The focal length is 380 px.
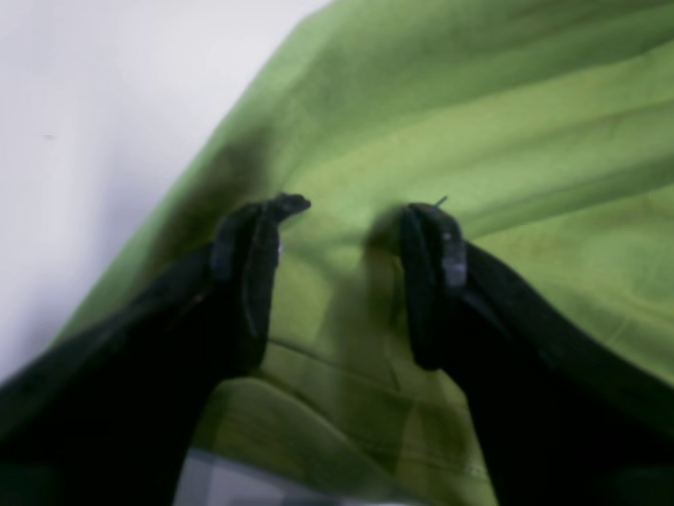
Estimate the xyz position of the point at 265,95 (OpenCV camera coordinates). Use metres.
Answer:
(-0.022, -0.048, 0.116)

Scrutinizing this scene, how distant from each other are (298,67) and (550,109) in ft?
0.274

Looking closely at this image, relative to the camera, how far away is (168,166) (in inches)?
5.09

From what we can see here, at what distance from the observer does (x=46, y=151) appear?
0.415ft

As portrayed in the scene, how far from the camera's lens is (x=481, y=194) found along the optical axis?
0.119 m

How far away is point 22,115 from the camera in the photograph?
0.126m

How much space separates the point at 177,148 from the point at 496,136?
0.106 m

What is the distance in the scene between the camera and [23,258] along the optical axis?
12.6 centimetres

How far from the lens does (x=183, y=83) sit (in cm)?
13.0

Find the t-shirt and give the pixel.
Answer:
(552, 176)

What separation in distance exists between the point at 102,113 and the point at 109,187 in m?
0.025

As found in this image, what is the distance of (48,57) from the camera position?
0.127m

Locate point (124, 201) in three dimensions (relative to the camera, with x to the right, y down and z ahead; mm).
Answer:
(-71, -17, 128)

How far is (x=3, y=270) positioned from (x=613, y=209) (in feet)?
0.663

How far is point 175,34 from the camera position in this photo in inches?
5.12
